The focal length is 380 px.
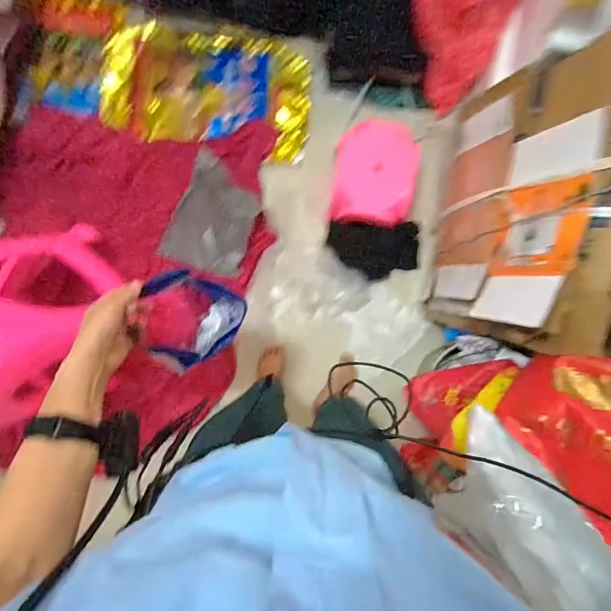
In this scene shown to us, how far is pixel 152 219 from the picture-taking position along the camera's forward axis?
4.202ft

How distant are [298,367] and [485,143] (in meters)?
0.830

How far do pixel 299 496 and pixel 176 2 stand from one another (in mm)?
1496

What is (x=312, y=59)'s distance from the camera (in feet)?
4.254

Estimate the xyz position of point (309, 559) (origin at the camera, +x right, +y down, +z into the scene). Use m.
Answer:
(0.002, 0.128, 0.186)

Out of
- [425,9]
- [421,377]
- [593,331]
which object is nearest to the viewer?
[593,331]

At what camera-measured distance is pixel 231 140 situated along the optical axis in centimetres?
124.7

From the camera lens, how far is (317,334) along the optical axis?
1271 mm

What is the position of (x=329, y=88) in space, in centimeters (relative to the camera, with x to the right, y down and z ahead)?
(8.0, -71.0, 130.3)

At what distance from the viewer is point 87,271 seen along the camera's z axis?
1213 mm

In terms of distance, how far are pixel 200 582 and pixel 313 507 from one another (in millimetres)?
73

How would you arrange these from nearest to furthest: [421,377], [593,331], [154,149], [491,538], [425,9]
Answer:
[491,538] < [593,331] < [421,377] < [425,9] < [154,149]

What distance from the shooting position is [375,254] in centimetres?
118.5

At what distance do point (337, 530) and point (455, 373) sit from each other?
78.7 cm

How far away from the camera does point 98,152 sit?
125.6cm

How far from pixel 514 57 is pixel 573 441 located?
0.990 meters

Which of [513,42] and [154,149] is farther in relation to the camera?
[154,149]

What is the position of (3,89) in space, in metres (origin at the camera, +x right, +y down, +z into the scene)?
(-0.824, -0.586, 1.112)

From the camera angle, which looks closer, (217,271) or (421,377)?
(421,377)

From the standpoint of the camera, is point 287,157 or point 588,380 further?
point 287,157

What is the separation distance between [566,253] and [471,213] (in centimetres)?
32.4

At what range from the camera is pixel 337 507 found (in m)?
0.226

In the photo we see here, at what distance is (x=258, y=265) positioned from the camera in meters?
1.239
